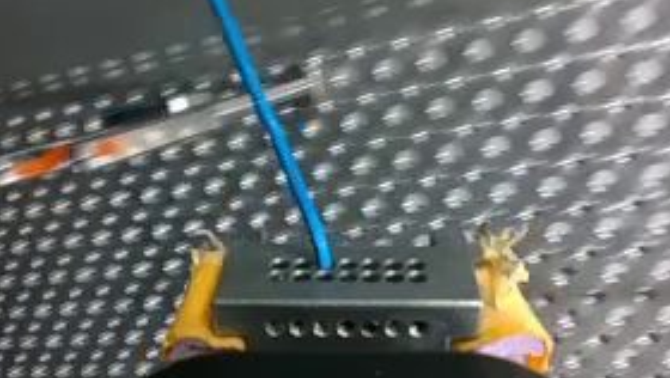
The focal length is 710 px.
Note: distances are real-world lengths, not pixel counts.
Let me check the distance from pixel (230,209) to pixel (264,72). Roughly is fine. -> 3 inches
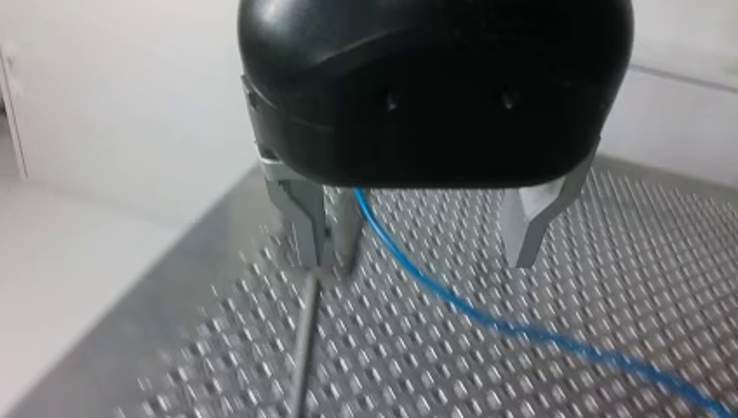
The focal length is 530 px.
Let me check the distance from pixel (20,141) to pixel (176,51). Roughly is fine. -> 25 inches
